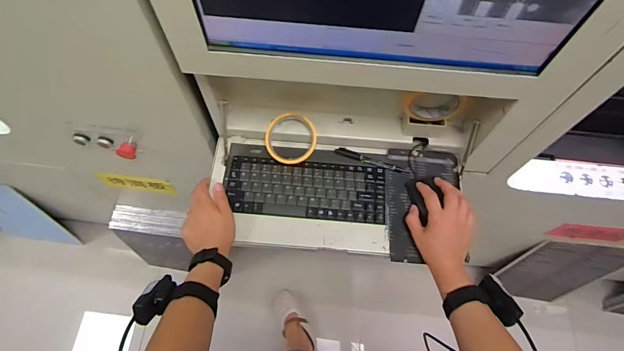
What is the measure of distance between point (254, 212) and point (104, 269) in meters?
1.276

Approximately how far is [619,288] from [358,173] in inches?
49.42

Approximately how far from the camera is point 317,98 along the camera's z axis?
0.740 meters

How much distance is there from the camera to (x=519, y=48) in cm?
42.1

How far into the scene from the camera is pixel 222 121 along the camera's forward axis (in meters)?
0.625

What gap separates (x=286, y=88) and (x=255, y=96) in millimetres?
62

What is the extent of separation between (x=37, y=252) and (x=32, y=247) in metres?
0.029

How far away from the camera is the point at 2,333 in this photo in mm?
1351

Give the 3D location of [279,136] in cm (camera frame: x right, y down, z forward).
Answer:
(-6.0, -7.0, 66.6)

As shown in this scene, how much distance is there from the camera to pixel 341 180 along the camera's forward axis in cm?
65.1

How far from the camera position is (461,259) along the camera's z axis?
1.814 feet

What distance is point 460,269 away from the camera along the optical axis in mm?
547

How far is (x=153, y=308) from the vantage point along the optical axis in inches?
18.66

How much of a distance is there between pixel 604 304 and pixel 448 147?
1.218 metres

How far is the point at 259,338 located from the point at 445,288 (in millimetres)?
915

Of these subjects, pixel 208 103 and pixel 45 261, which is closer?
pixel 208 103

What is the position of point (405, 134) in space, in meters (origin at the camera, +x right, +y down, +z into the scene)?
(0.168, -0.073, 0.658)

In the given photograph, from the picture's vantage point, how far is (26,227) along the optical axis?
1272 millimetres

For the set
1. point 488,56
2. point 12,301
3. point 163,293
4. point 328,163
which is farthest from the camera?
point 12,301

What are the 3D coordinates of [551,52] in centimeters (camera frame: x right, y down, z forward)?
(27.3, -14.0, 41.9)

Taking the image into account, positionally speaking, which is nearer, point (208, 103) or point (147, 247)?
point (208, 103)

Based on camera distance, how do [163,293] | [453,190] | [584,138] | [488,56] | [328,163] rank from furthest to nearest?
[584,138]
[328,163]
[453,190]
[163,293]
[488,56]

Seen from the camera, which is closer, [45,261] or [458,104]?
[458,104]
